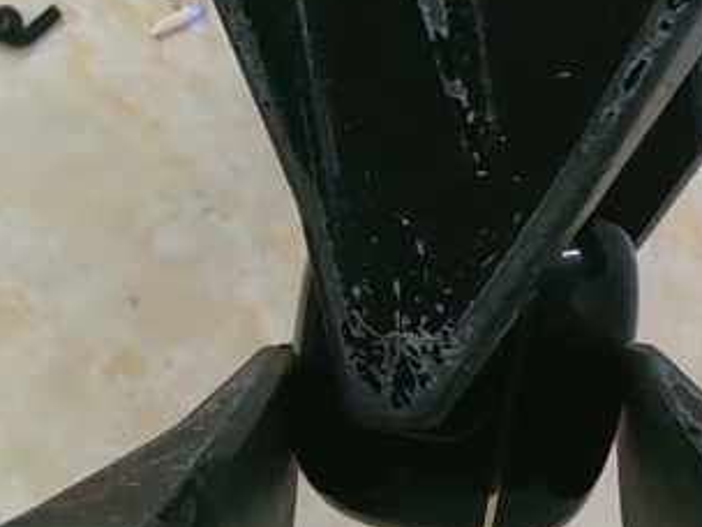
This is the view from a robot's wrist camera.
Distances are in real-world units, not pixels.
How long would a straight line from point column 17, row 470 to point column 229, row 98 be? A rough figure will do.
177 millimetres.
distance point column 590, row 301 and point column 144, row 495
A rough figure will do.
58 millimetres.
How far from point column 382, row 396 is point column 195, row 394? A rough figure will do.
280 millimetres.
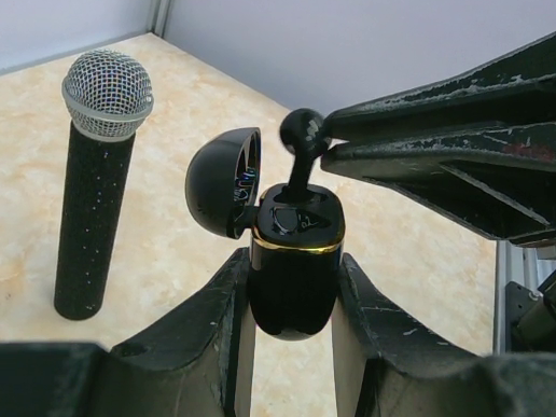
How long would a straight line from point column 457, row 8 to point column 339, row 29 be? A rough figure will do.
189 millimetres.
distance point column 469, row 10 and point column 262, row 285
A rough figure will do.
721 millimetres.
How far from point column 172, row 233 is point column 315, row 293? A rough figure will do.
416 millimetres.
